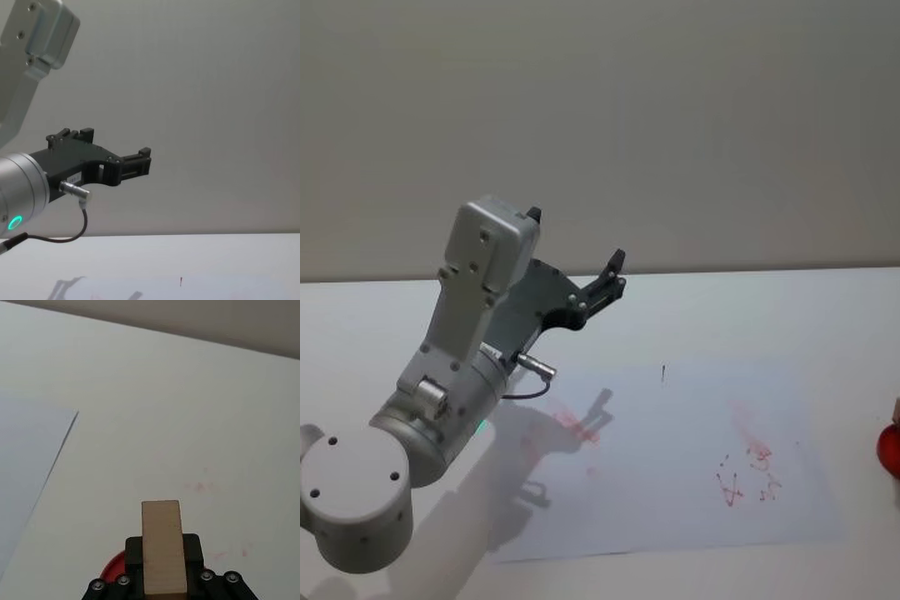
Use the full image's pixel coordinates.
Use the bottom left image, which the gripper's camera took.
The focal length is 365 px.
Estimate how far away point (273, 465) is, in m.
0.27
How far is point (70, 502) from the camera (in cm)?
23.0
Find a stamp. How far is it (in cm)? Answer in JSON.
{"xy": [163, 545], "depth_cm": 15.3}
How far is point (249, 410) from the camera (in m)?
0.30
